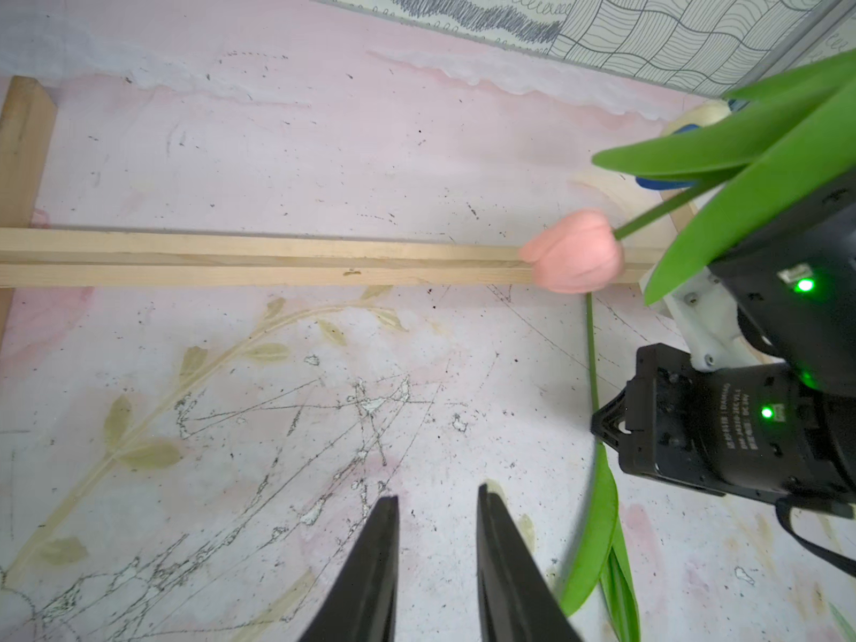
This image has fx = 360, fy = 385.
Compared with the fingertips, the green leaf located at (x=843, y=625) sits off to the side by 324 mm to the right.
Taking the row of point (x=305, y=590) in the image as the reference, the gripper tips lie above it.
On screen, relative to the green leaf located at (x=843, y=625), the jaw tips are higher.
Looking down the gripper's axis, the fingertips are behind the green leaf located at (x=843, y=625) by 89 mm.
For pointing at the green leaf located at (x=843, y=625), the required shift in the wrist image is down.
